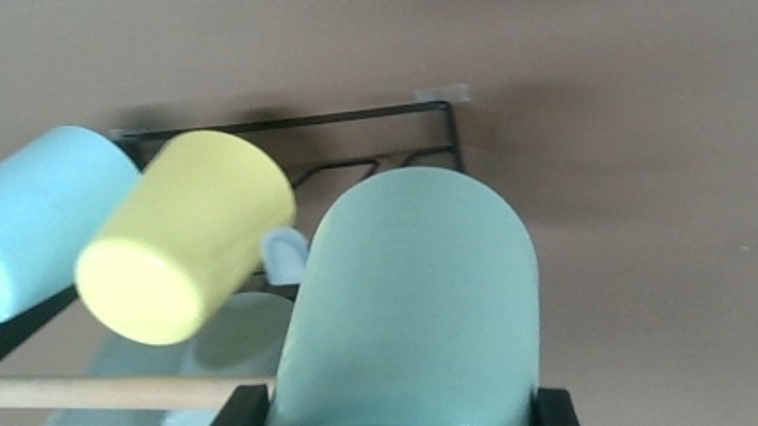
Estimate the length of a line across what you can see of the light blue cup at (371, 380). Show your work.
Actual size ≈ 5.5 cm
Edge pixels: (278, 378), (535, 385)
Size in pixels = √((535 - 278)² + (385 - 378)²) = 257 px
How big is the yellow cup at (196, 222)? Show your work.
Actual size ≈ 10.1 cm
Edge pixels: (112, 328), (256, 148)
Size in pixels = √((256 - 112)² + (328 - 148)²) = 231 px
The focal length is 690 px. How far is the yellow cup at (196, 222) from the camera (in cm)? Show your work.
Depth = focal length · actual size / size in pixels = 690 · 10.1 / 231 = 30.2 cm
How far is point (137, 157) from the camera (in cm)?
44.5
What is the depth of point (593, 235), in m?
0.413
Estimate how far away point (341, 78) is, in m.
0.401
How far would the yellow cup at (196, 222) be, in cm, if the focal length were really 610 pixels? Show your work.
Depth = focal length · actual size / size in pixels = 610 · 10.1 / 231 = 26.7 cm
